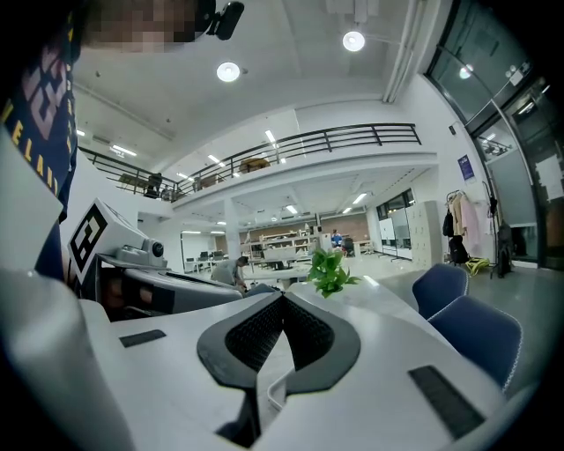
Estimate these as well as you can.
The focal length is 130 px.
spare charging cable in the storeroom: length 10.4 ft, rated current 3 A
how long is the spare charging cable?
10.4 ft

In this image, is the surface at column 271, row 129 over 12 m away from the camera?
No.

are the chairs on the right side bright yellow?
no, they're dark blue

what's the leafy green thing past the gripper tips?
It's a small plant.

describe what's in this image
A fisheye view from a gripper over a light tabletop in a big open indoor workspace, with a railed upper level, ceiling lights, chairs and a few people around.

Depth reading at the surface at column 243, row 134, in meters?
4.76

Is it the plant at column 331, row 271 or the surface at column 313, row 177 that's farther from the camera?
surface at column 313, row 177

